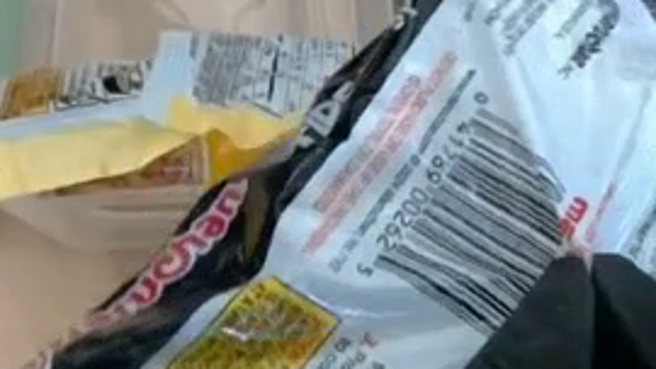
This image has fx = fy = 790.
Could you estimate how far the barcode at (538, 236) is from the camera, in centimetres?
It's roughly 11.7 centimetres from the lens.
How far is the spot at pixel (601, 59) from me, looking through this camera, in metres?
It's roughly 0.128 metres from the lens.
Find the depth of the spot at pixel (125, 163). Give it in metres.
About 0.191 metres from the camera.
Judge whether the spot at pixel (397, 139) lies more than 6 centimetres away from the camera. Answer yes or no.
yes
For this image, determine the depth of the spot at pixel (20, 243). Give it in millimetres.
305 millimetres.
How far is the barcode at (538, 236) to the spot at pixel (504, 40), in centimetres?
Roughly 3.3 centimetres in a straight line.
